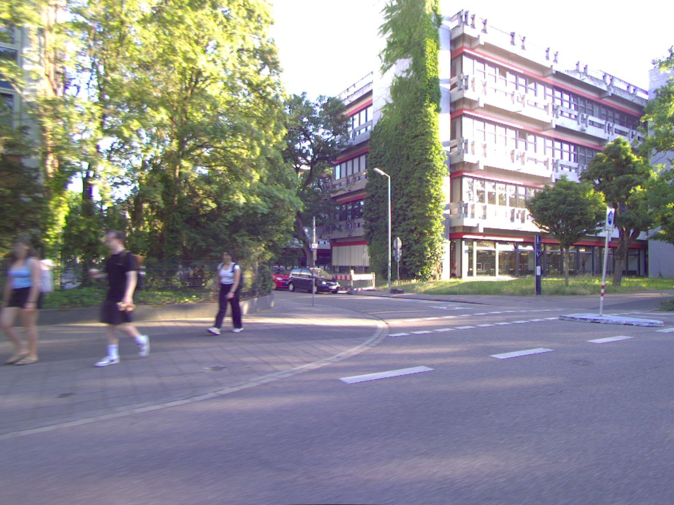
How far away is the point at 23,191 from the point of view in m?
9.27

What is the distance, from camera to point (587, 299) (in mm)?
17616

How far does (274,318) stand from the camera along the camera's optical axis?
37.9ft

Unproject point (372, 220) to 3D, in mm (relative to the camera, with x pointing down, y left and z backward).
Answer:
(-2389, -2732, -32046)

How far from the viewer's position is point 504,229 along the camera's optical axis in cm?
3129

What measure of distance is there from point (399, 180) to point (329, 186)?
51.5ft

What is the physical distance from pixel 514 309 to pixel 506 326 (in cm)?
428

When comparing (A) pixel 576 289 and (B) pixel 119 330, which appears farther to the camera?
(A) pixel 576 289

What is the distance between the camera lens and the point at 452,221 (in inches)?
1122

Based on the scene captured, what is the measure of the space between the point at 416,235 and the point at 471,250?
5.26 m

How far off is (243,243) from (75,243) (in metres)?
4.24

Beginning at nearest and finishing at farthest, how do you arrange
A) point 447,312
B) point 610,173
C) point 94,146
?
point 94,146 → point 447,312 → point 610,173

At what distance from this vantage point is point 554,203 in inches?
808

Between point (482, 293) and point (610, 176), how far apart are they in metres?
11.7

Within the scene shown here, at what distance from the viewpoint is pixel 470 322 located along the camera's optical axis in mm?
11009

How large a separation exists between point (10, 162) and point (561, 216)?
848 inches

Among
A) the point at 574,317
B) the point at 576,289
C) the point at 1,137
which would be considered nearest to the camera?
the point at 1,137

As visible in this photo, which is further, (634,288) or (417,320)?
(634,288)

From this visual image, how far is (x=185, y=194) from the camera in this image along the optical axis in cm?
1498

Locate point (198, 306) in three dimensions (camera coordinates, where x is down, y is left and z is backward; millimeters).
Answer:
(1345, 3554, -10642)

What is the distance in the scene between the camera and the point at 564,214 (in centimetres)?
2025

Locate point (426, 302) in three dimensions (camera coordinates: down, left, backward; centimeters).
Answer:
(203, -377, -1753)

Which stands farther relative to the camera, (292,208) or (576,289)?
(576,289)
